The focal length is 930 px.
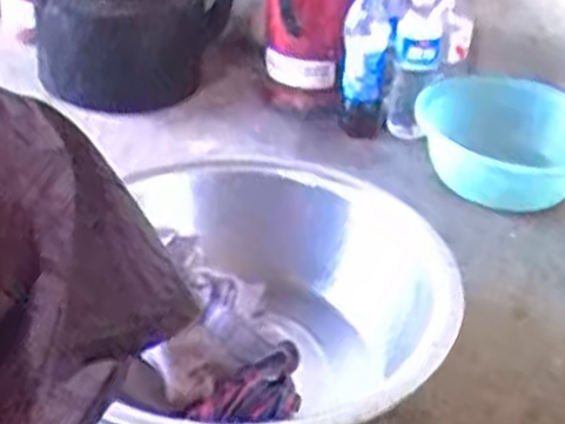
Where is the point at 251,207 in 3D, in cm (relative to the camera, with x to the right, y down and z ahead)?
(-3.6, -0.6, 110.3)

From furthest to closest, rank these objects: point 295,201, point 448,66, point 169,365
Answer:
point 448,66
point 295,201
point 169,365

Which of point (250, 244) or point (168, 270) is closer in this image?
point (168, 270)

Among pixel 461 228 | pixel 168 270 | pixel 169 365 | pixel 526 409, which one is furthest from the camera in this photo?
pixel 461 228

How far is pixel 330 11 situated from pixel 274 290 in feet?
1.513

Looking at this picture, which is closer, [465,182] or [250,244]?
[250,244]

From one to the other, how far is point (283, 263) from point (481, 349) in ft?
0.807

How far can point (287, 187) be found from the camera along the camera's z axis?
1079 millimetres

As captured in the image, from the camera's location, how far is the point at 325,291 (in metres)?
1.058

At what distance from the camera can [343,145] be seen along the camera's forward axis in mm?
1379

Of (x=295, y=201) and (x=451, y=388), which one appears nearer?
(x=451, y=388)

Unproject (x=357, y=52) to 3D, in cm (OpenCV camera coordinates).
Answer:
(10.7, -22.7, 131.4)

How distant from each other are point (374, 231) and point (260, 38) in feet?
1.993

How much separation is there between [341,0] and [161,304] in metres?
0.928

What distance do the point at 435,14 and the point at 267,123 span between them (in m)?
0.328

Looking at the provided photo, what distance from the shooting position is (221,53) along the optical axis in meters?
1.564

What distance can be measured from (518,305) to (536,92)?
1.249 ft

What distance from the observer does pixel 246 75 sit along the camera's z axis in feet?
4.998

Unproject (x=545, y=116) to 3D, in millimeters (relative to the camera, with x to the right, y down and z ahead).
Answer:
(381, -138, 1327)

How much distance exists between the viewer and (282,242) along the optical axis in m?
1.085

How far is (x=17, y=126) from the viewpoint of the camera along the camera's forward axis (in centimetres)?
37.9

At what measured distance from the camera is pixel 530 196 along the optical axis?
1.211 metres

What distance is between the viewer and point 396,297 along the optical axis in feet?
3.244
